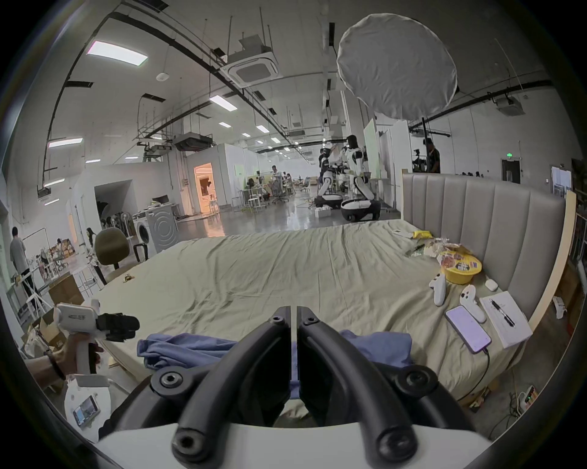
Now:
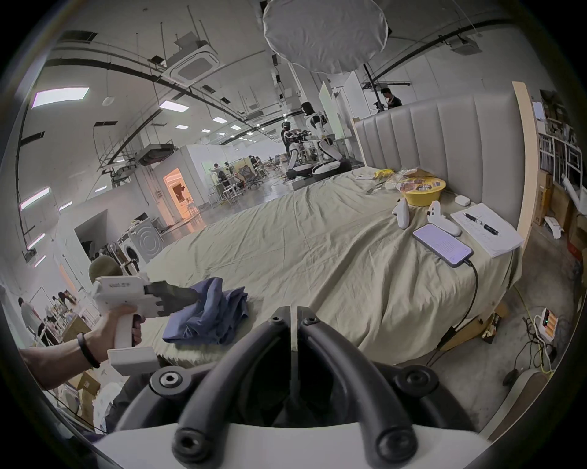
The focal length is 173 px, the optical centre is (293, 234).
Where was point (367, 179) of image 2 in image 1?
[405, 236]
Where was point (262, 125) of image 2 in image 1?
[300, 145]
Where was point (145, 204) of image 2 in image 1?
[169, 187]
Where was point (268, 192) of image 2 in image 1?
[291, 213]
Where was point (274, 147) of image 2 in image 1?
[306, 168]
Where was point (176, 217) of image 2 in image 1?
[195, 209]
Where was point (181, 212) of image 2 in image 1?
[202, 205]
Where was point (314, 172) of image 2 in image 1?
[343, 206]
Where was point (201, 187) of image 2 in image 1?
[228, 188]
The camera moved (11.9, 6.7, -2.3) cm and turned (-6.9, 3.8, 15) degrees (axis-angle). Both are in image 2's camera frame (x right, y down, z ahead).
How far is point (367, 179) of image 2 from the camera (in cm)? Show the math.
In image 1: (405, 236)
Lens distortion: too large to triangulate
Depth by eye: about 88.3 cm
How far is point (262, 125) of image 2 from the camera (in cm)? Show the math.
In image 1: (300, 145)
Lens distortion: too large to triangulate
Depth by eye: about 641.3 cm
